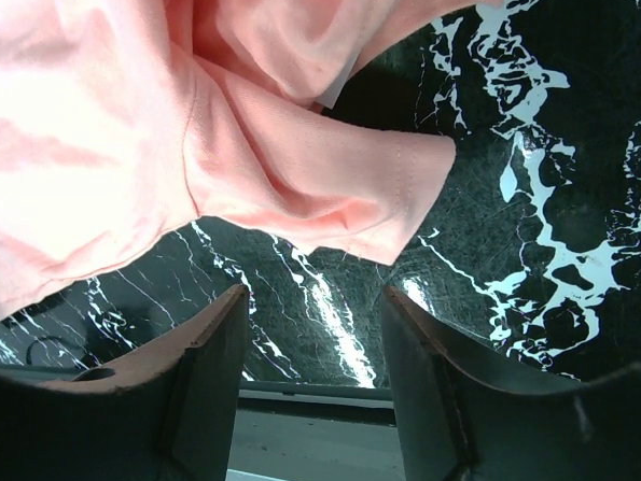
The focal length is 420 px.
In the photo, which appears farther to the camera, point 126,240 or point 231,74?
point 126,240

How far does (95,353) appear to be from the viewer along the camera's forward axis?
16.54 inches

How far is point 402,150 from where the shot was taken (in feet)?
0.506

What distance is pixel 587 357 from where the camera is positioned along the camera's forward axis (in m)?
0.211

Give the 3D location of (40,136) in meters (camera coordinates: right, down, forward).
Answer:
(-0.151, -0.056, 0.223)

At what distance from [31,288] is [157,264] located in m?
0.157

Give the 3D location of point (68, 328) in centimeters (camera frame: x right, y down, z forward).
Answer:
(-24.5, 8.6, 40.4)

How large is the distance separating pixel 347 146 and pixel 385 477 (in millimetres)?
317

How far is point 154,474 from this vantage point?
6.9 cm

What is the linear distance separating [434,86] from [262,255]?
134 mm

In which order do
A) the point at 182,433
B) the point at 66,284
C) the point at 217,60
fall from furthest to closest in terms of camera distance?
the point at 66,284, the point at 217,60, the point at 182,433

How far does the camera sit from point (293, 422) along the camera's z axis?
35.9 centimetres

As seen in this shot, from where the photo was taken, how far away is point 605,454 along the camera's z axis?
0.040 metres

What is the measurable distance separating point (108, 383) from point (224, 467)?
0.062 meters

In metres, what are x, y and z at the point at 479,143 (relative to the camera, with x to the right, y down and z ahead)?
(0.062, -0.038, 0.164)

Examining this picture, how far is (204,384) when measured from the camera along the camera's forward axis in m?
0.092

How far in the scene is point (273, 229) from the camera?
0.615 feet

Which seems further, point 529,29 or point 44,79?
point 44,79

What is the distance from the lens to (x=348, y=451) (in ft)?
1.164

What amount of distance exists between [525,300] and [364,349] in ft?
0.339

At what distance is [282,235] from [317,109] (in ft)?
0.184

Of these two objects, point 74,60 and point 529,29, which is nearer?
point 529,29

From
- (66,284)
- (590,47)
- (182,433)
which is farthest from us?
(66,284)
